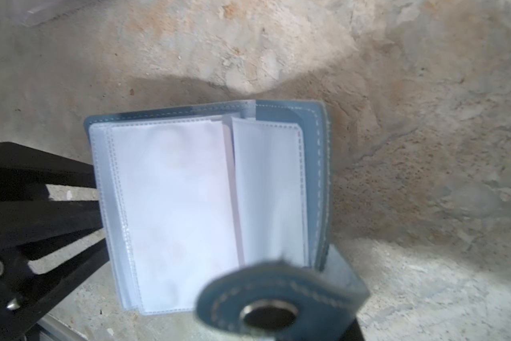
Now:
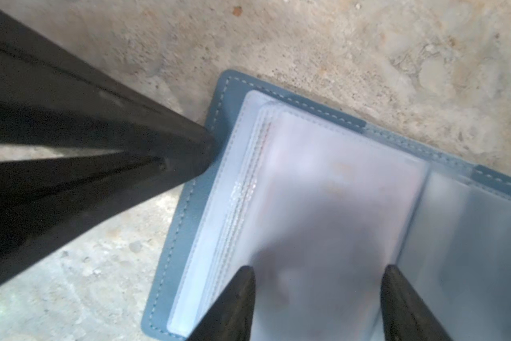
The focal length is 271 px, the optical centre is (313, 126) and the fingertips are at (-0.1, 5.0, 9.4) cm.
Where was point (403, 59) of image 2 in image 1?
[214, 78]
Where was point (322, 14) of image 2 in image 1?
[165, 72]
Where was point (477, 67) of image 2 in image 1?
[259, 60]
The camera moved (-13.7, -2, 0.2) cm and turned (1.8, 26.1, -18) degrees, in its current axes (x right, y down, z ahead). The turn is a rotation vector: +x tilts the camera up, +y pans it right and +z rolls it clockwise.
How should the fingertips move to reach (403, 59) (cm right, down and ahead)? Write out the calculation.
Match in image 1: (214, 78)
Lens distortion: small
Without the rotation = (214, 78) rotated by (-1.8, -26.1, 18) degrees = (65, 12)
Shift in x = 65 − 403 = -338 px
Pixels from centre = 65 − 313 = -248 px
Depth = (focal length × move right − pixels from centre × move ahead) ÷ shift = (271 × (-13.7) − (-248) × 0.2) ÷ (-338) = (-3712.7 − (-49.6)) ÷ (-338) = -3663.1 ÷ (-338) = 10.8 cm
Right of the camera ≈ 3.6 cm
Down from the camera ≈ -2.5 cm
Offset = (right, down, depth) − fingertips = (3.6, -2.5, 10.8) − (-0.1, 5.0, 9.4) = (3.7, -7.5, 1.4) cm
Between the fingers? no
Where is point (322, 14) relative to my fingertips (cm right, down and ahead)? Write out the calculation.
Match in image 1: (165, 72)
Lens distortion: small
Without the rotation = (165, 72) rotated by (-1.8, -26.1, 18) degrees = (-21, -31)
Shift in x = -21 − 322 = -343 px
Pixels from centre = -21 − 313 = -334 px
Depth = (focal length × move right − pixels from centre × move ahead) ÷ shift = (271 × (-13.7) − (-334) × 0.2) ÷ (-343) = (-3712.7 − (-66.8)) ÷ (-343) = -3645.9 ÷ (-343) = 10.6 cm
Right of the camera ≈ 0.3 cm
Down from the camera ≈ -4.1 cm
Offset = (right, down, depth) − fingertips = (0.3, -4.1, 10.6) − (-0.1, 5.0, 9.4) = (0.4, -9.1, 1.2) cm
Between the fingers? no
